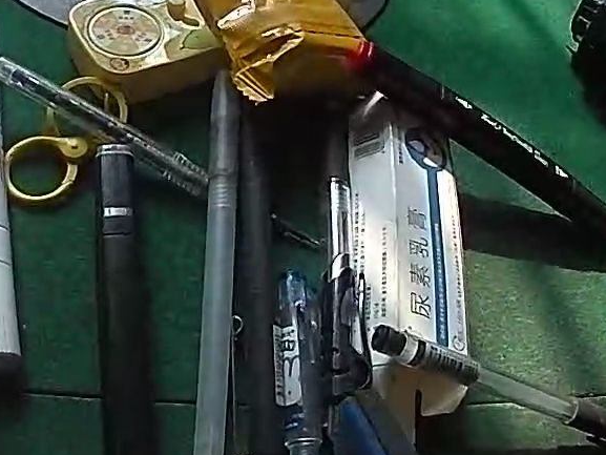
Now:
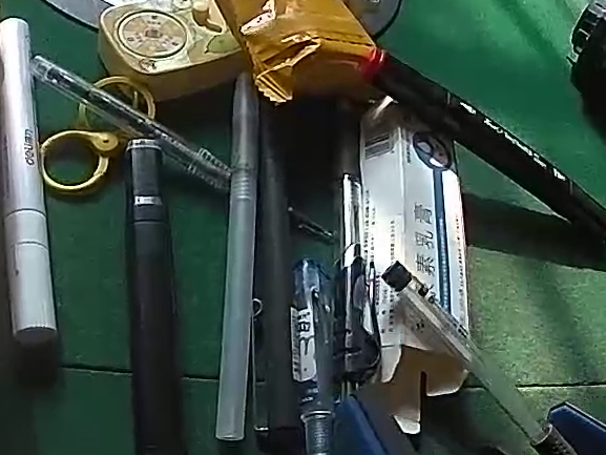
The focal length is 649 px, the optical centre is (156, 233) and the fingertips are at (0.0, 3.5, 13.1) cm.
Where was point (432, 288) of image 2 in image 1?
[427, 299]
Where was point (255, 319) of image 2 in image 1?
[235, 338]
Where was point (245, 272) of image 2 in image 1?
[224, 286]
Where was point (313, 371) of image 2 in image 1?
[298, 394]
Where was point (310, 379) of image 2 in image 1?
[294, 403]
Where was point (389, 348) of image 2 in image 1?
[380, 367]
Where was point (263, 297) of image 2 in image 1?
[243, 313]
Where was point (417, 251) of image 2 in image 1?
[410, 260]
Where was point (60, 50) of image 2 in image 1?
[27, 51]
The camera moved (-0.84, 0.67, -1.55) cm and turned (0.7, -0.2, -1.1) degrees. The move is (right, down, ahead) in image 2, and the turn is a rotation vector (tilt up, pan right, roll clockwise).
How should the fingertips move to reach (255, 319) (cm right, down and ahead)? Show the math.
Match in image 1: (235, 338)
Lens distortion: small
Without the rotation = (235, 338) rotated by (-0.7, 0.2, 1.1) degrees = (235, 348)
Disparity in y = 348 - 319 = 29 px
Pixels from centre = 348 - 233 = 115 px
Depth = (focal length × move down - pixels from centre × move ahead) / disparity = (649 × 0.67 - 115 × (-1.55)) / 29 = (434.83 - (-178.25)) / 29 = 613.08 / 29 = 21.1 cm
Right of the camera = (x - centre x) × depth / focal length = (255 - 156) × 21.1 / 649 = 3.2 cm
Down from the camera = (y - centre y) × depth / focal length = (319 - 233) × 21.1 / 649 = 2.8 cm
From the fingertips = (right, down, depth) - fingertips = (3.2, 2.8, 21.1) - (0.0, 3.5, 13.1) = (3.2, -0.7, 8.0) cm
If I closed now, would that point be between the fingertips? no
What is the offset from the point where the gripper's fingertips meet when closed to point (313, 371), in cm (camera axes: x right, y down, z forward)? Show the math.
Match in image 1: (298, 394)
Lens distortion: small
Without the rotation = (298, 394) rotated by (-0.7, 0.2, 1.1) degrees = (298, 405)
Disparity in y = 405 - 371 = 34 px
Pixels from centre = 405 - 233 = 172 px
Depth = (focal length × move down - pixels from centre × move ahead) / disparity = (649 × 0.67 - 172 × (-1.55)) / 34 = (434.83 - (-266.6)) / 34 = 701.43 / 34 = 20.6 cm
Right of the camera ≈ 5.2 cm
Down from the camera ≈ 4.5 cm
From the fingertips = (right, down, depth) - fingertips = (5.2, 4.5, 20.6) - (0.0, 3.5, 13.1) = (5.2, 1.0, 7.5) cm
If I closed now, would that point be between the fingertips? no
